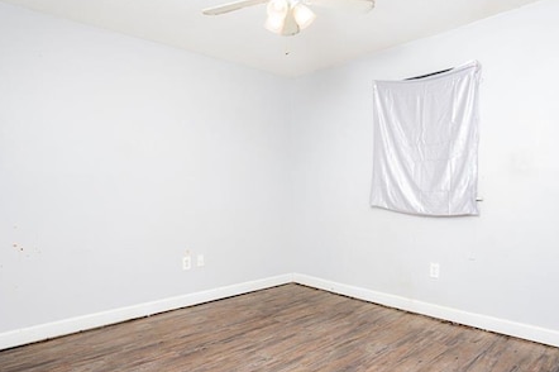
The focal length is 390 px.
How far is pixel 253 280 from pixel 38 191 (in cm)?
218

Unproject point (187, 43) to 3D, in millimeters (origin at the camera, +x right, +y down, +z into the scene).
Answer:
(-817, -1275, 3509)

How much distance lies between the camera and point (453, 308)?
3.09 m

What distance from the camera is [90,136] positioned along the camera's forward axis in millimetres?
3115

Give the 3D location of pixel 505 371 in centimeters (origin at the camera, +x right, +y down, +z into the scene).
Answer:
(135, 111, 224)

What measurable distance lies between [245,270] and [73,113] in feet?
7.13

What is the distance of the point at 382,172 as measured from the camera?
357 centimetres

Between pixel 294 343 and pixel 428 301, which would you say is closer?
pixel 294 343

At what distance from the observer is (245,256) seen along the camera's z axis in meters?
4.11

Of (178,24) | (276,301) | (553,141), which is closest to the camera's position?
(553,141)

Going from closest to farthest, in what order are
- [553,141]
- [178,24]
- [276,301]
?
[553,141], [178,24], [276,301]

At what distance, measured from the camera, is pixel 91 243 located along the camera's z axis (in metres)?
3.10

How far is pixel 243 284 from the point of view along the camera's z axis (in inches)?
160

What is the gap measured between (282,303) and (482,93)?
99.7 inches

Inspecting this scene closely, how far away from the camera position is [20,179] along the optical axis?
9.19 feet

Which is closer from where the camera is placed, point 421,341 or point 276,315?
point 421,341

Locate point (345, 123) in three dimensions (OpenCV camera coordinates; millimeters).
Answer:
(695, -649, 3987)

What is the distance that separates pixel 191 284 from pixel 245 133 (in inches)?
64.1

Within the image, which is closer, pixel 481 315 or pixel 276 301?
pixel 481 315

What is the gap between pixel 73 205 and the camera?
3.02 m

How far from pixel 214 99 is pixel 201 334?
2205 millimetres

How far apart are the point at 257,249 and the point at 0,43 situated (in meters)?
2.79

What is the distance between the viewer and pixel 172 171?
3.57 metres
